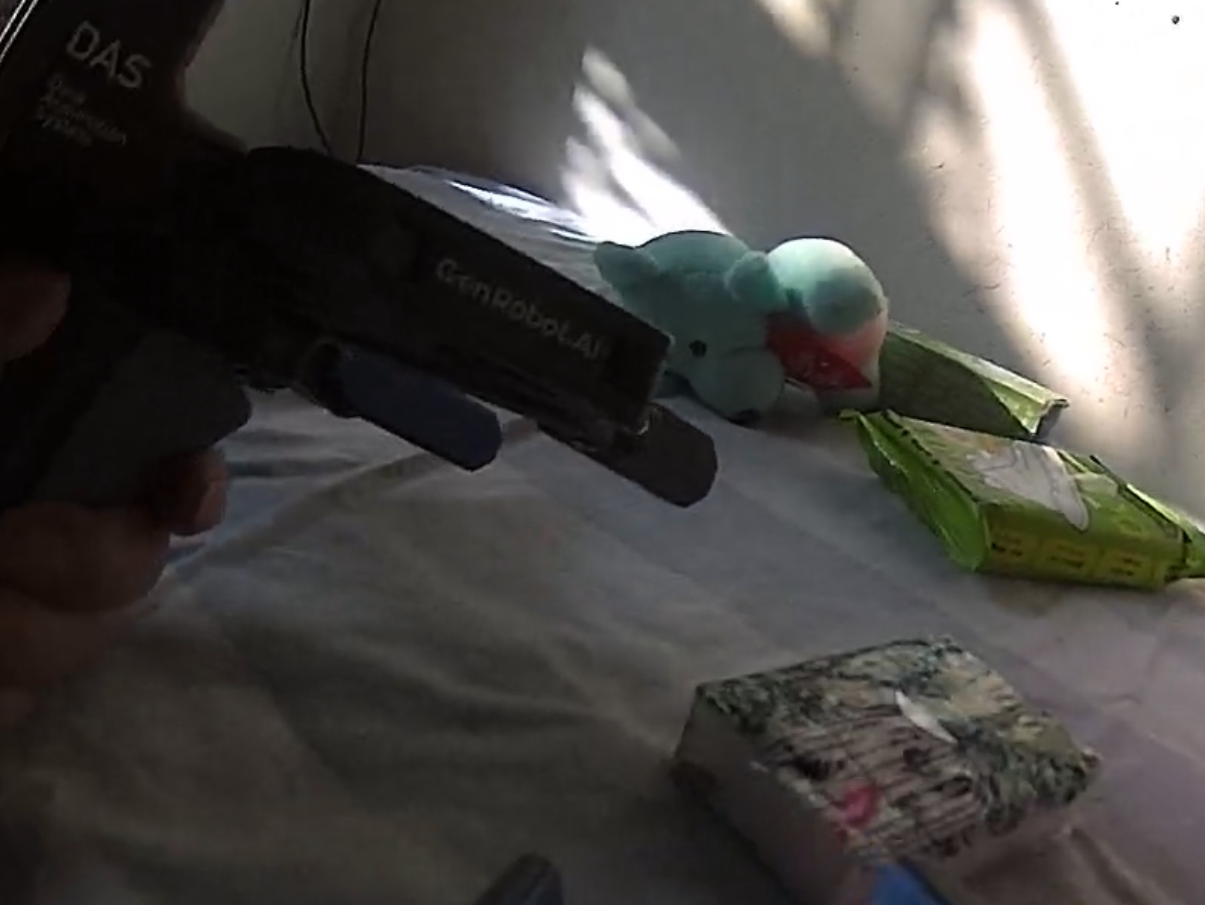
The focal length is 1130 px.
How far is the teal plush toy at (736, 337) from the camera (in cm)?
42.6
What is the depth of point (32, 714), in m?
0.20
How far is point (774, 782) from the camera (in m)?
0.21
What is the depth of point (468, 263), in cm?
17.8
